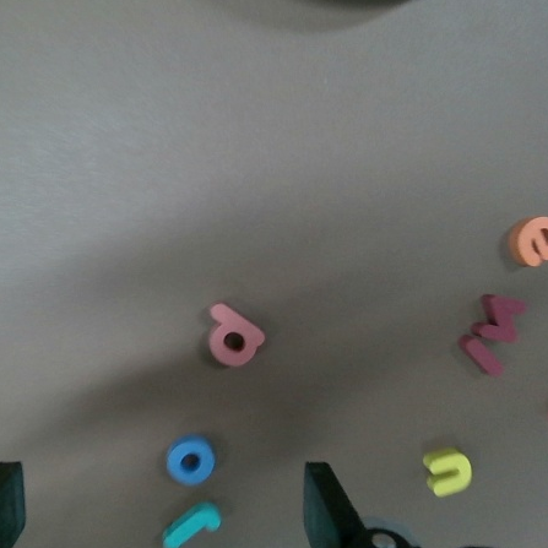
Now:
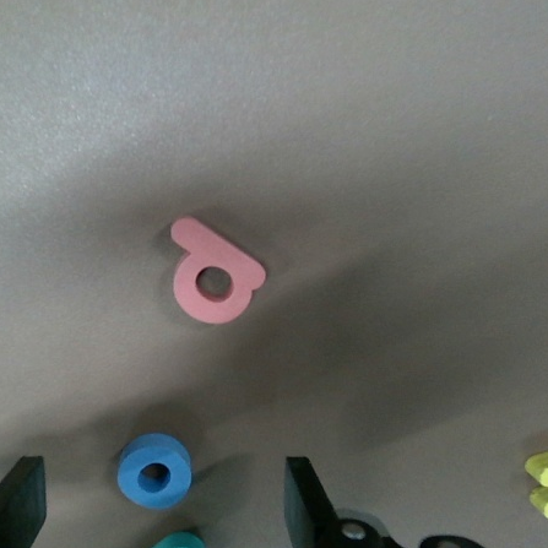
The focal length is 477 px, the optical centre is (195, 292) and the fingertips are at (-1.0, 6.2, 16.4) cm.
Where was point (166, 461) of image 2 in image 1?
[198, 453]
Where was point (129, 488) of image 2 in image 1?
[173, 470]
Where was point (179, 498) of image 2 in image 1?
[205, 478]
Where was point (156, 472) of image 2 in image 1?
[191, 460]
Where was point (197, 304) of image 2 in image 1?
[223, 353]
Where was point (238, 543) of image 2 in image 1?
[242, 511]
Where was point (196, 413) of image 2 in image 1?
[219, 423]
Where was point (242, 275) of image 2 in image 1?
[251, 337]
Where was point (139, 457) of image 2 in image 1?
[182, 449]
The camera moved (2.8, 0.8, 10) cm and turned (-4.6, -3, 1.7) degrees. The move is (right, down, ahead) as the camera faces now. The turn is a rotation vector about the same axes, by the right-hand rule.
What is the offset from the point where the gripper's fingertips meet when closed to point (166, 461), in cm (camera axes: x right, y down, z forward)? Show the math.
Same point in image 1: (198, 453)
Lens distortion: small
Corrected for the turn = (198, 453) rotated by (4.6, 3, -1.7) degrees = (227, 411)
Parallax in x = 227 − 166 = 61 px
Pixels from centre = 227 − 195 = 32 px
Depth = (focal length × move right − pixels from centre × move ahead) ÷ parallax = (477 × 2.8 − 32 × 10) ÷ 61 = (1335.6 − 320) ÷ 61 = 1015.6 ÷ 61 = 16.6 cm
Right of the camera = (x − centre x) × depth ÷ focal length = (166 − 195) × 16.6 ÷ 477 = -1.0 cm
Down from the camera = (y − centre y) × depth ÷ focal length = (461 − 292) × 16.6 ÷ 477 = 5.9 cm
Offset = (right, down, depth) − fingertips = (-1.0, 5.9, 16.6) − (-1.0, 6.2, 16.4) = (0.0, -0.3, 0.2) cm
Between the fingers? yes
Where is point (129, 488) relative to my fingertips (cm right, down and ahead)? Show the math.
Same point in image 1: (173, 470)
Lens distortion: small
Corrected for the turn = (173, 470) rotated by (4.6, 3, -1.7) degrees = (203, 428)
Parallax in x = 203 − 129 = 74 px
Pixels from centre = 203 − 195 = 8 px
Depth = (focal length × move right − pixels from centre × move ahead) ÷ parallax = (477 × 2.8 − 8 × 10) ÷ 74 = (1335.6 − 80) ÷ 74 = 1255.6 ÷ 74 = 17.0 cm
Right of the camera = (x − centre x) × depth ÷ focal length = (129 − 195) × 17.0 ÷ 477 = -2.4 cm
Down from the camera = (y − centre y) × depth ÷ focal length = (488 − 292) × 17.0 ÷ 477 = 7.0 cm
Offset = (right, down, depth) − fingertips = (-2.4, 7.0, 17.0) − (-1.0, 6.2, 16.4) = (-1.4, 0.8, 0.6) cm
Between the fingers? yes
